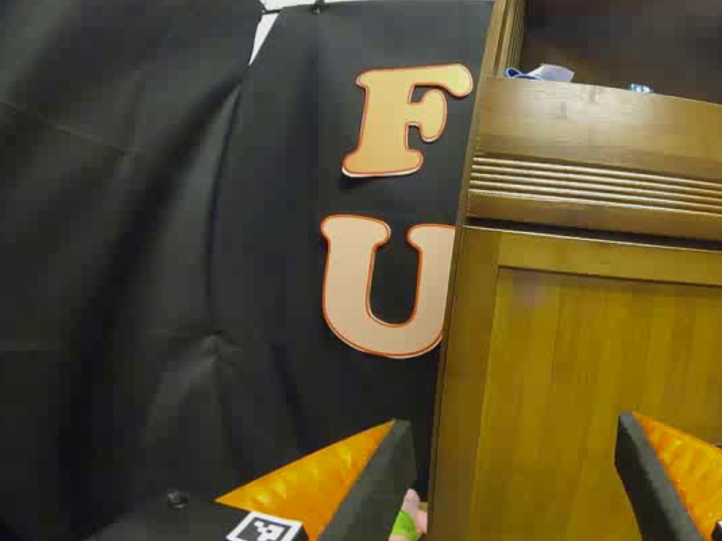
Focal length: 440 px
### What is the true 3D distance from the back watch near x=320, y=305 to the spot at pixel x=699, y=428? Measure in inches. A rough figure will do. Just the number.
No back watch in this image

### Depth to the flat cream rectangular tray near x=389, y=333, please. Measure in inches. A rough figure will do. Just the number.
Flat cream rectangular tray not visible

### Give the pixel coordinates of the shoe cabinet.
x=688, y=275

